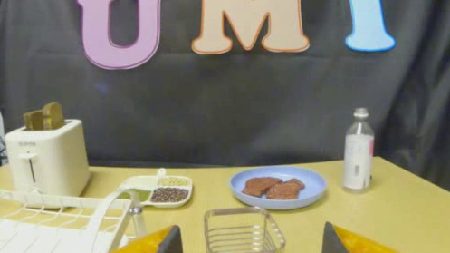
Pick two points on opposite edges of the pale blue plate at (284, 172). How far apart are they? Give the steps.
Physical span ≈ 20.7 cm
Edge pixels: (230, 188), (325, 188)
Apparent span = 325 - 230 = 95 px
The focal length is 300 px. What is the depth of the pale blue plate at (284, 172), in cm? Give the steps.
Distance from the camera = focal length × physical span / apparent span = 300 × 20.7 / 95 = 65.4 cm
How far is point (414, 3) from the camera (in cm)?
93.7
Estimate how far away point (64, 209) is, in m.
0.458
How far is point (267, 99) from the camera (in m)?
0.942
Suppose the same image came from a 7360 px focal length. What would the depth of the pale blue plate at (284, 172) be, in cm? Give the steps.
Distance from the camera = focal length × physical span / apparent span = 7360 × 20.7 / 95 = 1603.7 cm
